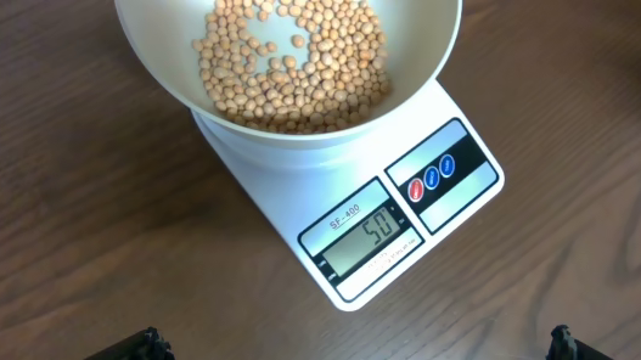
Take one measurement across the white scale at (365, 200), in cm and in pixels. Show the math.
Physical size ~ 15.0 cm
Edges: (268, 218), (440, 86)
Size in the image = sqrt((440 - 268)**2 + (218 - 86)**2) = 217 px
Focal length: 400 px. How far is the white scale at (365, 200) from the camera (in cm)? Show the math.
Depth = focal length * physical size / size in the image = 400 * 15.0 / 217 = 27.6 cm
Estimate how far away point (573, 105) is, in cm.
31.7
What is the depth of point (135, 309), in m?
0.249
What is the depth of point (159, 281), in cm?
25.4
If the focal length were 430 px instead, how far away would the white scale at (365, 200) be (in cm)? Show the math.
Depth = focal length * physical size / size in the image = 430 * 15.0 / 217 = 29.7 cm
